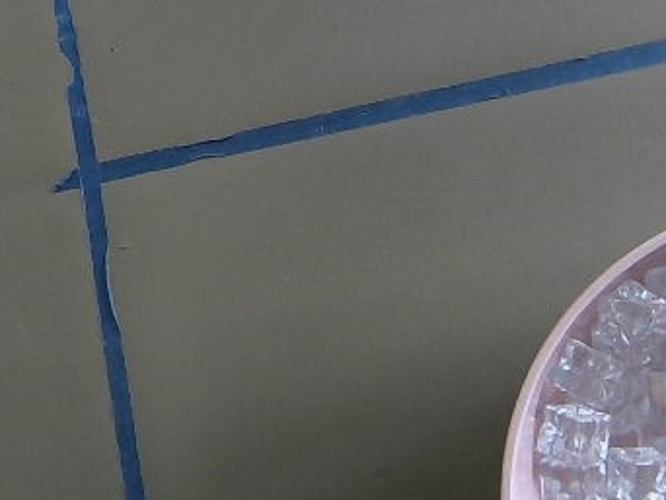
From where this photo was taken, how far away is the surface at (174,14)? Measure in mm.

~418 mm

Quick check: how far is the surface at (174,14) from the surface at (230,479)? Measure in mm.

~218 mm

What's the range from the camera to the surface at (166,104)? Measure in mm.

~419 mm

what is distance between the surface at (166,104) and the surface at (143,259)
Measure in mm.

~75 mm

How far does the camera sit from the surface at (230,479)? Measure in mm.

~417 mm

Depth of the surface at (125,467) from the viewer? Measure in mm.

~424 mm

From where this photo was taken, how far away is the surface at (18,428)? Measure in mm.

~432 mm

